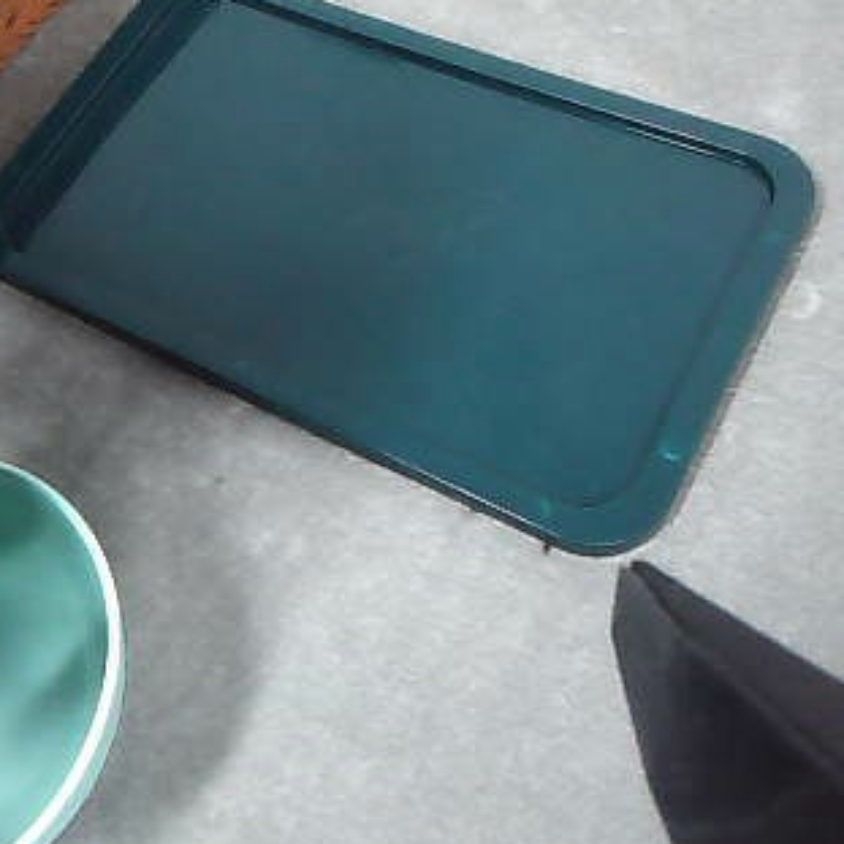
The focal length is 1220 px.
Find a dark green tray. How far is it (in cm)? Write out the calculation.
Position in the image: (411, 251)
Edges: (84, 68), (735, 379)
Size in pixels = sqrt((735 - 84)**2 + (379 - 68)**2) = 721 px
True size ~ 27.0 cm
Depth = focal length * true size / size in pixels = 1220 * 27.0 / 721 = 45.7 cm
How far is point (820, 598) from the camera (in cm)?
34.1
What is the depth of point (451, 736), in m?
0.338
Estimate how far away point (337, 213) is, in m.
0.434
